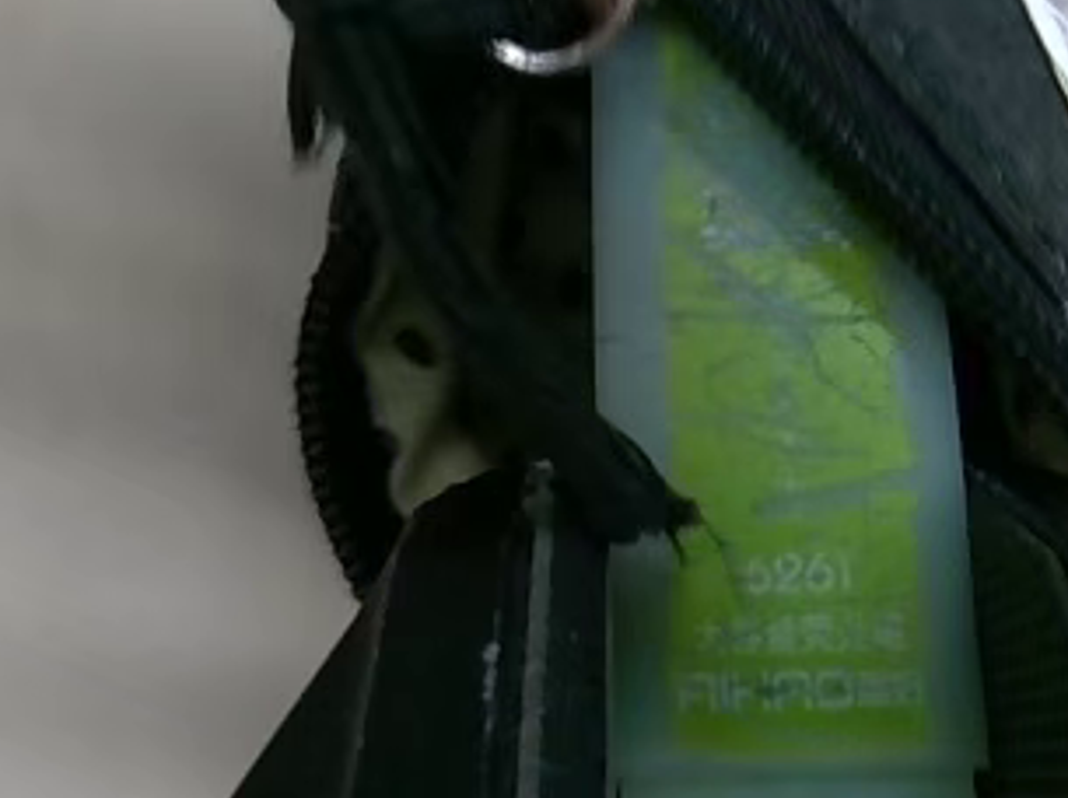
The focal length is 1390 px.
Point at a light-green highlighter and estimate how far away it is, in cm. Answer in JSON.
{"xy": [782, 498], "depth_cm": 8.5}
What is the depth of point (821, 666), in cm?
8.3
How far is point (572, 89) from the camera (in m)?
0.10
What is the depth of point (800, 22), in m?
0.09
